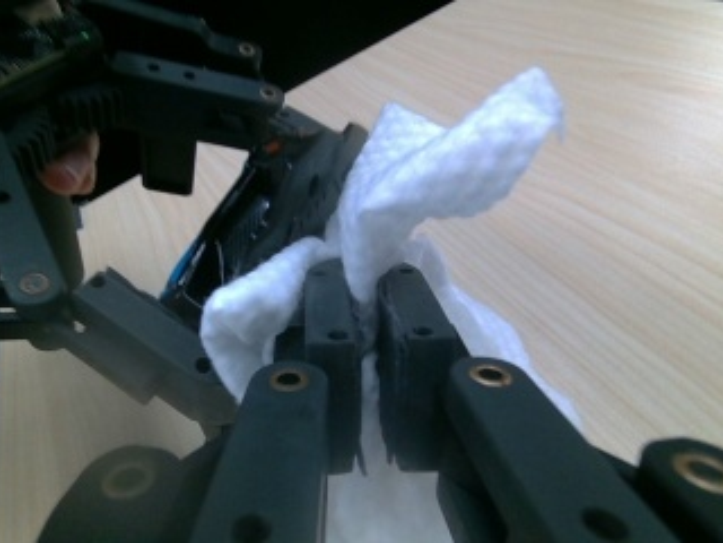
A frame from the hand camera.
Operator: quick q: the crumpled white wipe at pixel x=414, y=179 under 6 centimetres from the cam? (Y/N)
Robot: N
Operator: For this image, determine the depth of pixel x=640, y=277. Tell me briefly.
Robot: In camera coordinates, pixel x=640, y=277 has a depth of 25.5 centimetres.
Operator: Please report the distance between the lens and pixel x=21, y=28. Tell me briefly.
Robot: The camera is separated from pixel x=21, y=28 by 9.9 centimetres.
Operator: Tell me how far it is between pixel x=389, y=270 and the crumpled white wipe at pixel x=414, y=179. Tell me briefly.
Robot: From pixel x=389, y=270 to the crumpled white wipe at pixel x=414, y=179 it is 1.9 centimetres.
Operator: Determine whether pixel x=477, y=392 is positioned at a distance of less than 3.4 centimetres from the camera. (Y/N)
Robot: N
